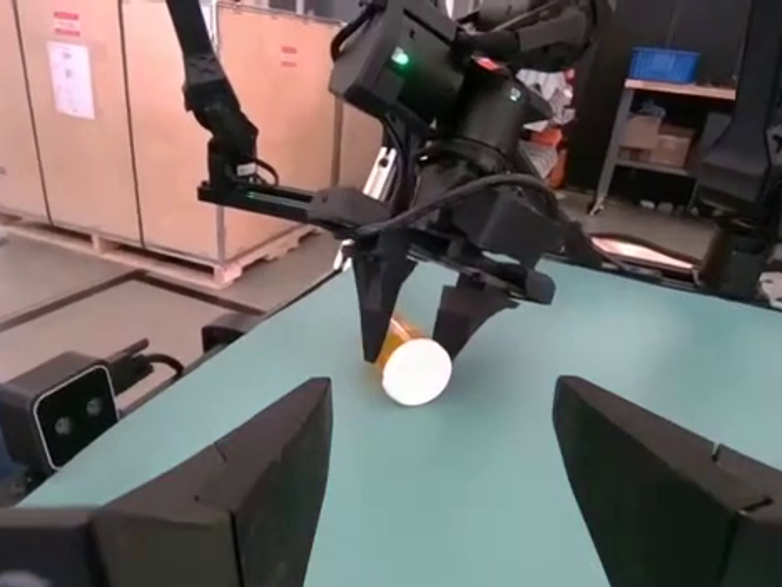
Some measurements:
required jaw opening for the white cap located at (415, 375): 4 cm
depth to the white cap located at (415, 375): 34 cm
